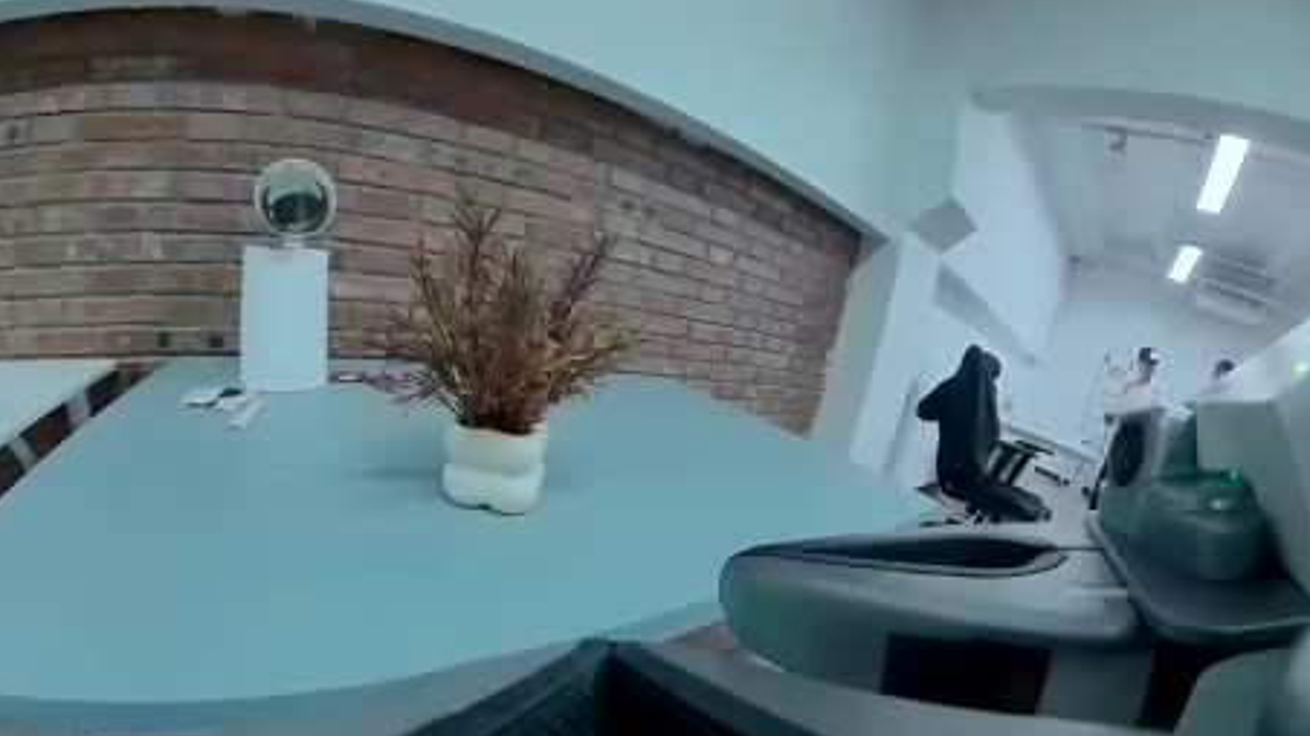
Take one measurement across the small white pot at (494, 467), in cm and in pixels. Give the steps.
Physical size ≈ 8.8 cm
Edges: (444, 469), (543, 469)
Size in pixels = 543 - 444 = 99 px
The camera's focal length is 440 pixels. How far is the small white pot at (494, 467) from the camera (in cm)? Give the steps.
Depth = focal length · physical size / size in pixels = 440 · 8.8 / 99 = 39.1 cm
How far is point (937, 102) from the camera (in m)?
1.137
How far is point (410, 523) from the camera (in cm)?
34.2
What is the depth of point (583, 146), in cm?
89.0
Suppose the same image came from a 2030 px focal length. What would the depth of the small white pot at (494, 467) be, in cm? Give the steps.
Depth = focal length · physical size / size in pixels = 2030 · 8.8 / 99 = 180.4 cm
